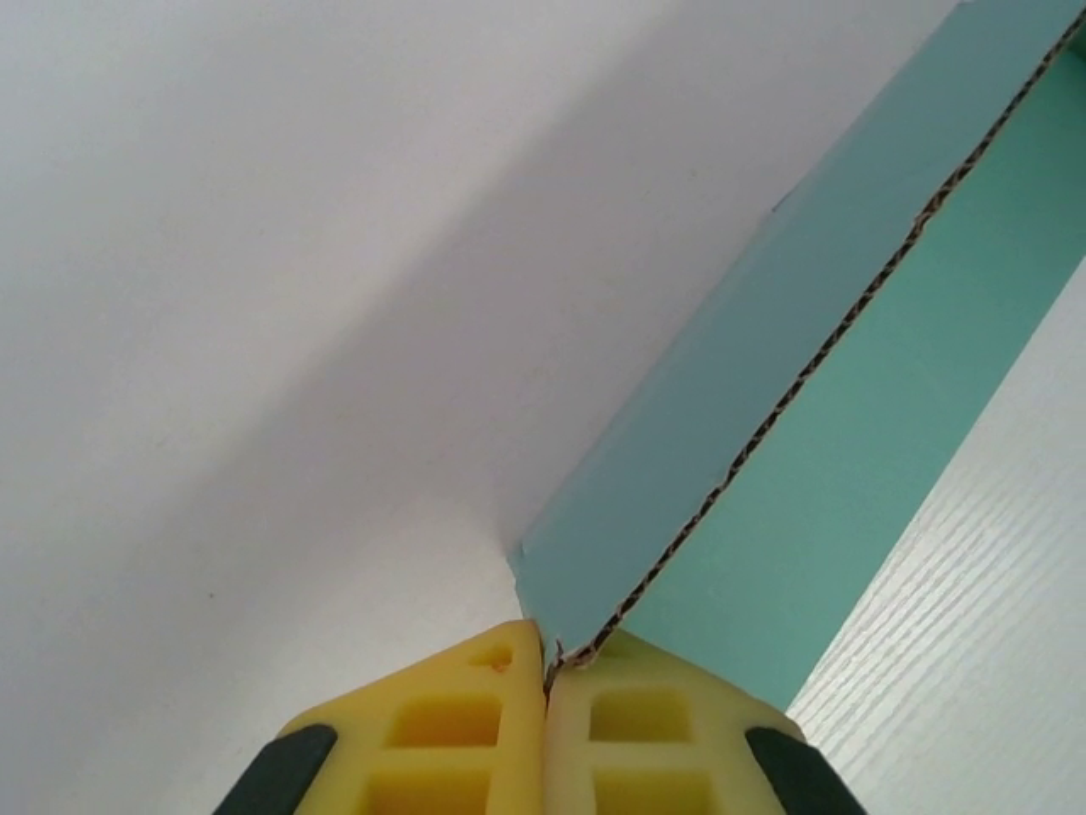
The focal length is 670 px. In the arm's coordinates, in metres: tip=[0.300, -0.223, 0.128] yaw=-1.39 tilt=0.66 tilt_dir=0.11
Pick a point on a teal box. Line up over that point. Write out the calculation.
Teal box: at (764, 471)
Where the gripper would land: (530, 595)
Offset right in the image ≈ 0.075 m
Offset up in the image ≈ 0.039 m
Image right, in the arm's axes = (cos(yaw), sin(yaw)) = (cos(-1.39), sin(-1.39)) = (0.180, -0.984)
Image up, in the arm's axes = (-sin(yaw), cos(yaw)) = (0.984, 0.180)
Move = offset right × image right + offset up × image up = 0.075 × (0.180, -0.984) + 0.039 × (0.984, 0.180) = (0.052, -0.067) m
New position = tip + move = (0.300, -0.223) + (0.052, -0.067) = (0.352, -0.290) m
Length of the move = √(0.052² + (-0.067)²) = 0.085 m
Already lined up (within 0.02 m)? 0.085 ≥ 0.02, so no
